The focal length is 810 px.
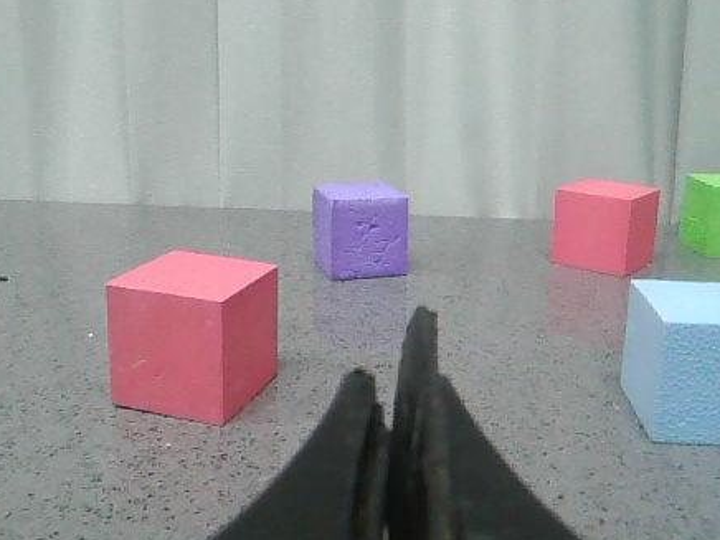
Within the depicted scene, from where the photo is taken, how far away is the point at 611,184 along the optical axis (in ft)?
2.09

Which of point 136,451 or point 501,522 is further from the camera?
point 136,451

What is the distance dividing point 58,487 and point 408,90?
1.733 ft

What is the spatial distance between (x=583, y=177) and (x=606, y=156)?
2.9cm

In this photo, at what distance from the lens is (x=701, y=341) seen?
0.35m

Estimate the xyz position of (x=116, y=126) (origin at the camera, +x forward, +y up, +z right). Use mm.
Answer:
(797, 139, -235)

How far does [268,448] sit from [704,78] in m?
0.56

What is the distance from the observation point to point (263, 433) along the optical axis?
37.2 centimetres

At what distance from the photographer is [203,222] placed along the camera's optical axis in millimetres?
749

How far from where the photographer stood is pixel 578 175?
30.27 inches

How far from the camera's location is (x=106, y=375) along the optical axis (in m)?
0.43

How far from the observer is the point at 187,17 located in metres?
0.76

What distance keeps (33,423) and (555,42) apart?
55.5 centimetres

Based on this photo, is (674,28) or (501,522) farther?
(674,28)

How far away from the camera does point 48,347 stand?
466mm

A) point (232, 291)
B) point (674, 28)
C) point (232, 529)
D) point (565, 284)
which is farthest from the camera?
point (674, 28)

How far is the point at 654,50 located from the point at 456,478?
73.3cm

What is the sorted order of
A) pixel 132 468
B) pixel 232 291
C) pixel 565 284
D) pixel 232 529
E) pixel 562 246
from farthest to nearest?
pixel 562 246 → pixel 565 284 → pixel 232 291 → pixel 132 468 → pixel 232 529

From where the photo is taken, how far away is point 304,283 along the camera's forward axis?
22.95 inches

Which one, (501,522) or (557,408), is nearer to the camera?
(501,522)

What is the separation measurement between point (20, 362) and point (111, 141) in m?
0.40

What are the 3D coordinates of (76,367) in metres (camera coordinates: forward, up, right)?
(0.439, -0.051, -0.149)

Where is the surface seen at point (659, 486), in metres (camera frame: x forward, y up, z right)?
(0.330, -0.089, 0.123)
